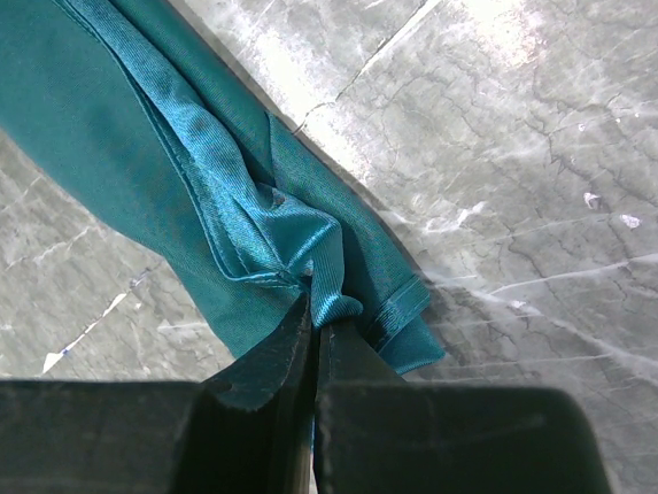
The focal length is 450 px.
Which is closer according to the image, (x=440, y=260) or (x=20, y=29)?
(x=440, y=260)

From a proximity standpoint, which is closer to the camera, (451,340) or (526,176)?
(526,176)

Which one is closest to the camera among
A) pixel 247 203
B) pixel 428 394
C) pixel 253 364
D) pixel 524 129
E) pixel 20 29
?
pixel 428 394

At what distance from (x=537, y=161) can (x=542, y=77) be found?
0.02m

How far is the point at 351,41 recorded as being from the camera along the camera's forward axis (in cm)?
13.5

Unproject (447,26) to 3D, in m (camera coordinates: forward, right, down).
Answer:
(0.123, 0.033, -0.061)

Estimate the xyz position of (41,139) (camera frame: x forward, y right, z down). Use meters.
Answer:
(0.181, -0.115, -0.043)

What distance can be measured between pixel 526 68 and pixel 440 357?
0.287ft

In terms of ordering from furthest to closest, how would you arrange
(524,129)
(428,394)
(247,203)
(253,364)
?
(247,203)
(524,129)
(253,364)
(428,394)

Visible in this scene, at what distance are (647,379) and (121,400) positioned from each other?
141 millimetres

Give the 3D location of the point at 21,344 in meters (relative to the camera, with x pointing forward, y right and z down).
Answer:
(0.243, -0.165, 0.052)

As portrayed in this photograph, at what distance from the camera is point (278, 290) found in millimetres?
157

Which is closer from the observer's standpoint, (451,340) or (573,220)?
(573,220)

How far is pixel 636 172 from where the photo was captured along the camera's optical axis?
113mm

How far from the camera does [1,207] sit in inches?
8.71

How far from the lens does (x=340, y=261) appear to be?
0.14 meters

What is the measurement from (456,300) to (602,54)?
3.02 inches

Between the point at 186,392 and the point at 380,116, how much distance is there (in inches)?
4.61

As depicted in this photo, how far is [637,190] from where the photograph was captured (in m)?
0.11

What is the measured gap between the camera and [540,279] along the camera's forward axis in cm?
12.9

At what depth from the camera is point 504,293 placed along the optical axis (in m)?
0.13

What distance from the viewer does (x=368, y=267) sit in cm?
13.8
